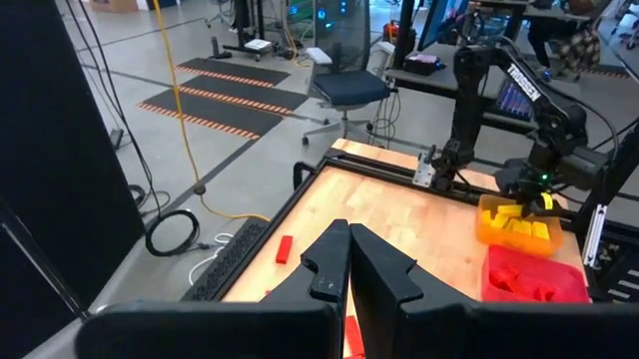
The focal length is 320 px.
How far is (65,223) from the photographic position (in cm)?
134.5

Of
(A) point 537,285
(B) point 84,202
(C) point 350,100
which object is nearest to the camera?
(A) point 537,285

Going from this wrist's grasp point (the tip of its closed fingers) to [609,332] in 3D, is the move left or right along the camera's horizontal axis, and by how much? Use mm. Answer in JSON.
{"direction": "right", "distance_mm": 22}

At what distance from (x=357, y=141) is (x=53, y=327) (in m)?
2.34

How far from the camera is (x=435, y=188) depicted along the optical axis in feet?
3.19

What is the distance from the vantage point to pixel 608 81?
13.517 feet

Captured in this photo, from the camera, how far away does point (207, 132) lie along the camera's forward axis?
9.878 feet

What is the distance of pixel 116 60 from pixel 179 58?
83.6 centimetres

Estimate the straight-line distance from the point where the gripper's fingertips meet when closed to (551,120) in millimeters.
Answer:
704

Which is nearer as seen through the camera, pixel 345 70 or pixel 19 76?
pixel 19 76

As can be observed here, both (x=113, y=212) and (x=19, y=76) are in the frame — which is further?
(x=113, y=212)

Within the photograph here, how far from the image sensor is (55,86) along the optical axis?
1228 mm

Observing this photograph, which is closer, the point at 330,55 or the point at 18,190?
the point at 18,190

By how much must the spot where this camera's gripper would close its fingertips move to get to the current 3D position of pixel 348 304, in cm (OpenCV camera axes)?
(4.6, 23.6, 56.7)

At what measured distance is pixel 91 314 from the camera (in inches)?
59.75

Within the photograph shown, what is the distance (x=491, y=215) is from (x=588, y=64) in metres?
4.08

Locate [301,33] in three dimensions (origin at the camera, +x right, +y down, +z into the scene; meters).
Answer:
(-0.354, -2.519, 5.410)

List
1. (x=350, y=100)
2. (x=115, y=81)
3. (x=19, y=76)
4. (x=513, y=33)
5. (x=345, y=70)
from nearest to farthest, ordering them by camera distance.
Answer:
(x=19, y=76), (x=350, y=100), (x=345, y=70), (x=513, y=33), (x=115, y=81)

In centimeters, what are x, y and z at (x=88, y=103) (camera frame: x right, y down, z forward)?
(-101.4, -34.8, 138.8)

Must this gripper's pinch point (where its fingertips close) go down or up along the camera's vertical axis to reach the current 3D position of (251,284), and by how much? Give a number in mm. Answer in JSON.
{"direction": "down", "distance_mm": 203}

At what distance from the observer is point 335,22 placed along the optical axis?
248.6 cm

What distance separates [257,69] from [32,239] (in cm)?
371.1

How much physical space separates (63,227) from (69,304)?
36.4 cm

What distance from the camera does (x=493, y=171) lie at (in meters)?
2.70

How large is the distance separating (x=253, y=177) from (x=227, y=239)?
2.135 feet

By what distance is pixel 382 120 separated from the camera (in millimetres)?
3248

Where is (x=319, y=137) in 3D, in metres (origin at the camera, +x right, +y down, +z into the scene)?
(-0.019, -0.423, 2.973)
